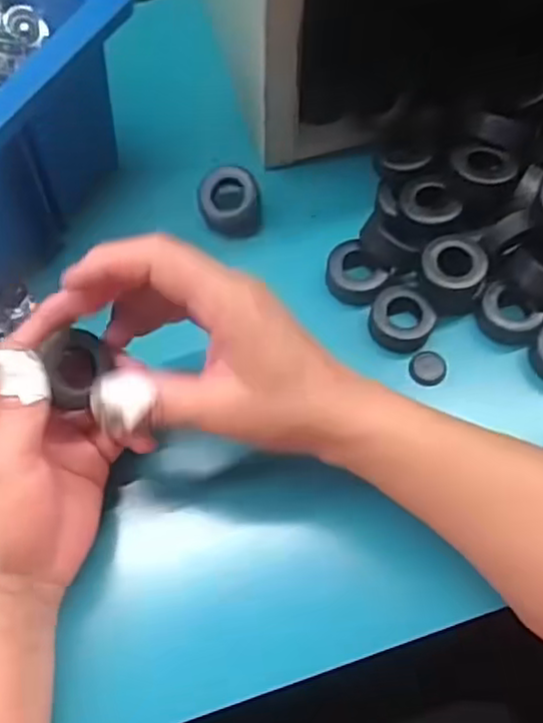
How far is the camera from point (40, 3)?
0.431m

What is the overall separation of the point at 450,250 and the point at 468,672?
0.293m

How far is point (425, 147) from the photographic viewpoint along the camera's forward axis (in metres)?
0.458

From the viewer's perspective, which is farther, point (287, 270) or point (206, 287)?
point (287, 270)

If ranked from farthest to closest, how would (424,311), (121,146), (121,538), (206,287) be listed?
(121,146), (424,311), (121,538), (206,287)

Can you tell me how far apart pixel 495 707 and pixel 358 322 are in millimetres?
284

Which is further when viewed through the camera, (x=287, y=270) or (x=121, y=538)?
(x=287, y=270)

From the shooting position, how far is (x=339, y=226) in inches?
17.88

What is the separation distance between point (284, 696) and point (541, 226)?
39.4cm

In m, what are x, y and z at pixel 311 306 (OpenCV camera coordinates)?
(0.024, -0.031, 0.445)

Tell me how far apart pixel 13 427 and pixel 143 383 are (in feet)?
0.195

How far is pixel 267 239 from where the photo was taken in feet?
1.494

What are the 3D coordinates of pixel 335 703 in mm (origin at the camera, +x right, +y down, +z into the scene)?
(51, 277, 509)

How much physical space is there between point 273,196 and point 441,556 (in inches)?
10.14

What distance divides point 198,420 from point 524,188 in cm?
25.4

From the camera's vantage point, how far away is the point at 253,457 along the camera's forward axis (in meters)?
0.377

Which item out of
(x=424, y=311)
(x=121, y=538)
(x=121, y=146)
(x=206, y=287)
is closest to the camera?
(x=206, y=287)

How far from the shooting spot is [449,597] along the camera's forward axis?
0.330 meters

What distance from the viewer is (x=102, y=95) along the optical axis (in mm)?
425

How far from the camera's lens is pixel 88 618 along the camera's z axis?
35.1 centimetres

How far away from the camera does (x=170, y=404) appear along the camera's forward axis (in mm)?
300

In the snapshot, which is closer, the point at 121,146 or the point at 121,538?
the point at 121,538

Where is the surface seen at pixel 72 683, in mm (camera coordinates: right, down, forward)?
(-107, 174, 335)
